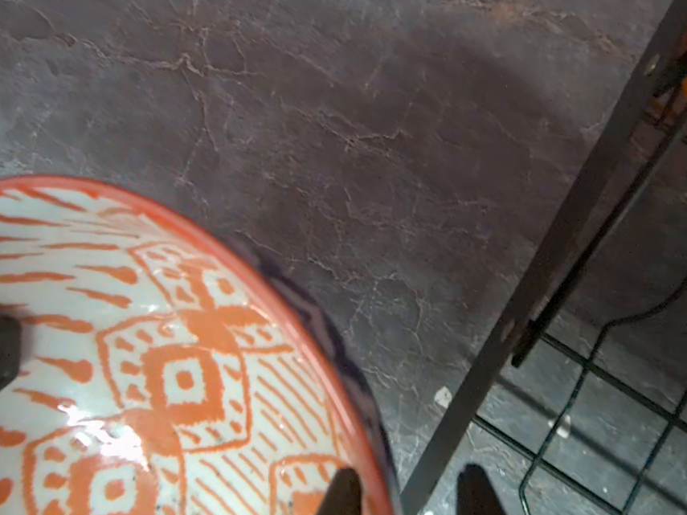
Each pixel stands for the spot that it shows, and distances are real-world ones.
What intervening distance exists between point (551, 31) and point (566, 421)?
0.511ft

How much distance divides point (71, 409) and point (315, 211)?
12.4 cm

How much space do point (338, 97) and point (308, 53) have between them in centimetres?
2.5

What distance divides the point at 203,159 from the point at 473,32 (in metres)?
0.133

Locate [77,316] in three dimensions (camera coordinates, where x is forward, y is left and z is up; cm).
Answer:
(12.9, 5.8, -1.1)

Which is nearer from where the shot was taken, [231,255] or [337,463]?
[231,255]

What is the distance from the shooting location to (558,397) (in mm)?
217

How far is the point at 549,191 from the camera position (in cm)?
22.3

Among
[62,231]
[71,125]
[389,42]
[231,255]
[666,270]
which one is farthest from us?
[71,125]

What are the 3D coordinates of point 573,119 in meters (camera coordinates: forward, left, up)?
(0.223, -0.101, 0.057)

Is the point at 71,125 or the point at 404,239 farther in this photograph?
the point at 71,125

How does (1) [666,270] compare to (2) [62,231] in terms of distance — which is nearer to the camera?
(2) [62,231]

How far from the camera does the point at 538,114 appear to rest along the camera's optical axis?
226 millimetres

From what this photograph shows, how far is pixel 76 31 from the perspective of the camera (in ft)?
0.862

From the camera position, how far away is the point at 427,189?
232mm

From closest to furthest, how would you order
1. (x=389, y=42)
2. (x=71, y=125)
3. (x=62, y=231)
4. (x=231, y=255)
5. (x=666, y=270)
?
1. (x=231, y=255)
2. (x=62, y=231)
3. (x=666, y=270)
4. (x=389, y=42)
5. (x=71, y=125)

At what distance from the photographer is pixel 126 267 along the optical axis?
121 mm

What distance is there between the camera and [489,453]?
0.725ft

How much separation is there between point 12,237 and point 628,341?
0.688 ft

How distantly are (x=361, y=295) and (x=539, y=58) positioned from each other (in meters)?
0.125

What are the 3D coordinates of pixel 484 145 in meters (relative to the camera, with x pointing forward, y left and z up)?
(0.229, -0.062, 0.047)

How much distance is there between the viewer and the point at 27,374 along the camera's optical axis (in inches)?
5.28

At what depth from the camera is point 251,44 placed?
24.9cm
